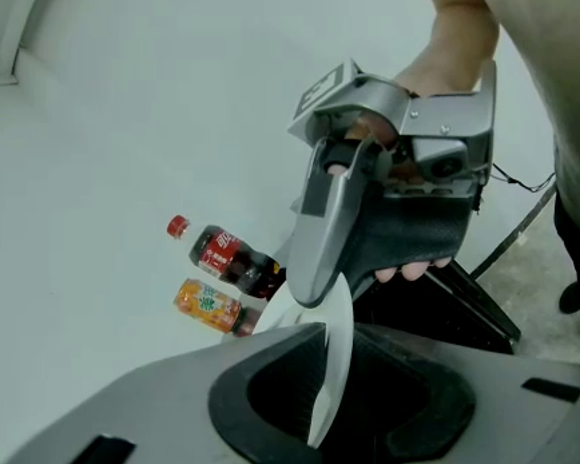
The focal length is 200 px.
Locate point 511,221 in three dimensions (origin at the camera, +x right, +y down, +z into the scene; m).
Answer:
(1.055, -0.051, 0.623)

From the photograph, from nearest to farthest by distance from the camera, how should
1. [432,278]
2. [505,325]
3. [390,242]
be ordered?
[390,242]
[432,278]
[505,325]

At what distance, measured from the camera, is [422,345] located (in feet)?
0.21

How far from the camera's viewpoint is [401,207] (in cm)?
12.6

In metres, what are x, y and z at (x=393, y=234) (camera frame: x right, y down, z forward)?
(0.071, 0.002, 0.127)

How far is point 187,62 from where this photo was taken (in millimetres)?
493

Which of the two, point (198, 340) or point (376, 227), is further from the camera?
point (198, 340)

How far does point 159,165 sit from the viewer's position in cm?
63.4

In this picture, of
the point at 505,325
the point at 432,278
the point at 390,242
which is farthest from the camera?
the point at 505,325

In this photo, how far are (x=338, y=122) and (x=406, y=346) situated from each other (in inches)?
5.33

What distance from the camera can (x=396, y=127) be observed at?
0.306 feet

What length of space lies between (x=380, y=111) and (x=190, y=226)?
0.25m

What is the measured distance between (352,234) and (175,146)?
69.9 cm

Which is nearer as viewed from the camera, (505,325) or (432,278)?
(432,278)

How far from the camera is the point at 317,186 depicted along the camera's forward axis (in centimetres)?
12.1

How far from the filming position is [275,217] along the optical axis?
690 millimetres

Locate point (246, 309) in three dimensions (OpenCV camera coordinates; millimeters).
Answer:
(-80, 138, 355)

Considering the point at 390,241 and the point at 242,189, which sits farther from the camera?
the point at 242,189

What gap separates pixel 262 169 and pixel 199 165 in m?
0.21

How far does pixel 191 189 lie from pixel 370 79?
685 mm

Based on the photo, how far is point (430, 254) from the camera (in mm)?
113

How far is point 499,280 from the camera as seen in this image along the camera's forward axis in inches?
26.84
